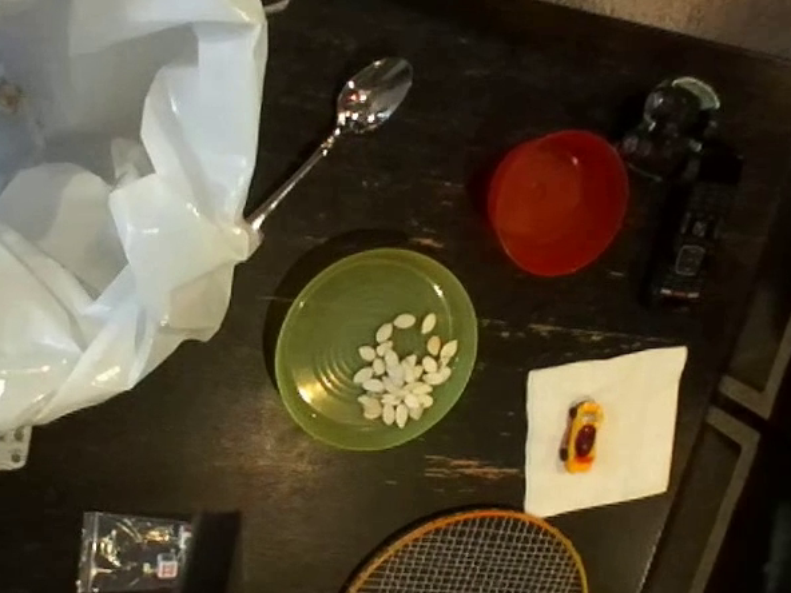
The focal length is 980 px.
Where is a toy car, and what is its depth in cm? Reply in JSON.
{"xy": [583, 413], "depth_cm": 95.7}
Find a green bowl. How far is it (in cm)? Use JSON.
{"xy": [388, 283], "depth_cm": 84.3}
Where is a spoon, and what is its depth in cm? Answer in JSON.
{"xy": [369, 96], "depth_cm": 77.0}
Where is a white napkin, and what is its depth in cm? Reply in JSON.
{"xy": [631, 383], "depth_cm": 96.5}
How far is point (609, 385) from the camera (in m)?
0.958
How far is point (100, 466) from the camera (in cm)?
84.1
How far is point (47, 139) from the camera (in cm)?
67.0
